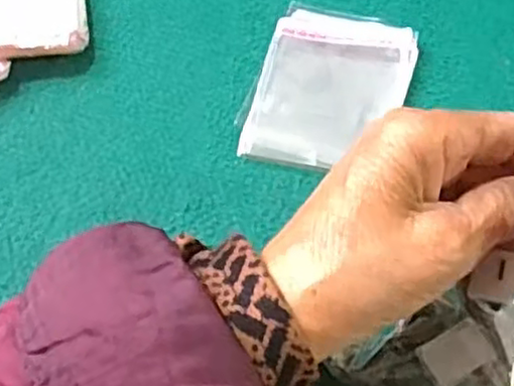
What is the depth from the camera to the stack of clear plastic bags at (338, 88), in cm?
36.6
